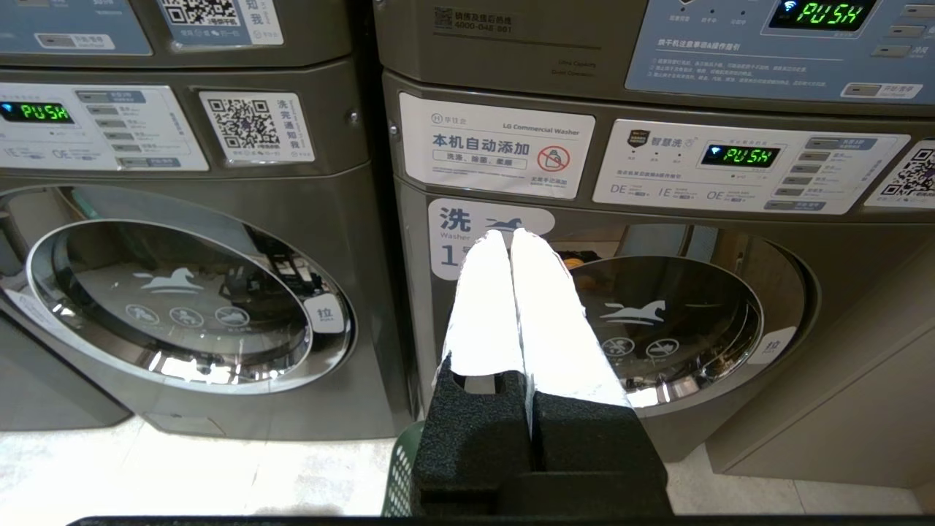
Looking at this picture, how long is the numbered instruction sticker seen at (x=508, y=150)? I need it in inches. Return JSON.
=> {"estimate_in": 7.4}
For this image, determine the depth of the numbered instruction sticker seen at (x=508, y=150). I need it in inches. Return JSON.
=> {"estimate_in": 19.3}
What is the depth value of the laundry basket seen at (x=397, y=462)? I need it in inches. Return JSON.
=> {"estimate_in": 37.2}
